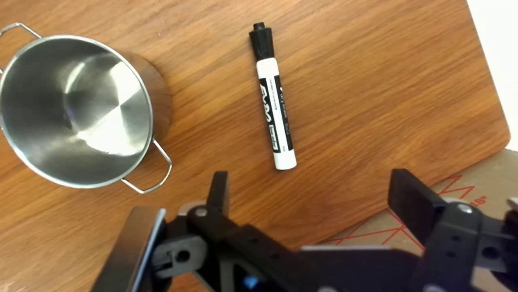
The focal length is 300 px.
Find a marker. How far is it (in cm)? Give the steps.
Location: (261, 39)
Endpoints: (258, 22), (286, 169)
Size in pixels = sqrt((286 - 258)**2 + (169 - 22)**2) = 150 px
Physical size ~ 12.3 cm
Distance = focal length * physical size / size in pixels = 300 * 12.3 / 150 = 24.6 cm
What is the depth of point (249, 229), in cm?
9.8
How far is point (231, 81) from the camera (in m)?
0.254
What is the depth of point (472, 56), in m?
0.261
